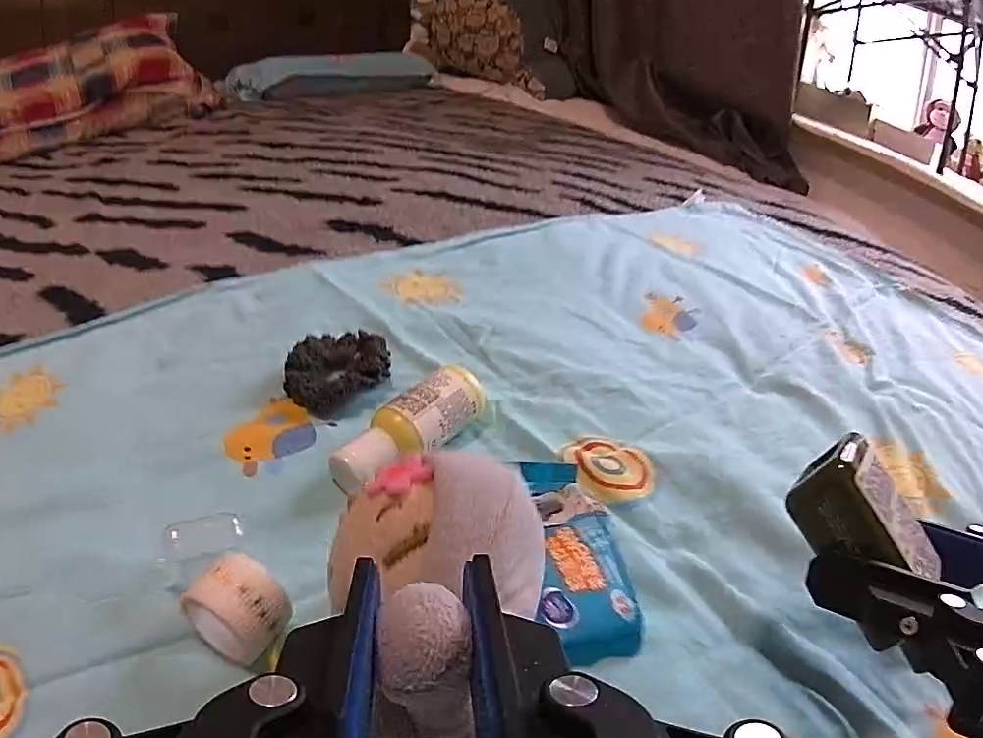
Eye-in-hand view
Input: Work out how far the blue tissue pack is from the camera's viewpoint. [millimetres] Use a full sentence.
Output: Seen from the camera, the blue tissue pack lies at a depth of 208 millimeters.
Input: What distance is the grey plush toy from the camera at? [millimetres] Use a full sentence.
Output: The grey plush toy lies at roughly 133 millimeters from the camera.
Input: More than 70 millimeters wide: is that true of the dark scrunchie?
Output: Nope
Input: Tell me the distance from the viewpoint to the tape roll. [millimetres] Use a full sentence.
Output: The photo places the tape roll at a depth of 183 millimeters.
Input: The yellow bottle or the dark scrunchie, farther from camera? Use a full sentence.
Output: Checking the yellow bottle against the dark scrunchie, the farther from the camera turns out to be the dark scrunchie.
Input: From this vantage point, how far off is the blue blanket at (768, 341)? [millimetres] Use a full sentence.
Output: The blue blanket sits 381 millimeters from the camera.
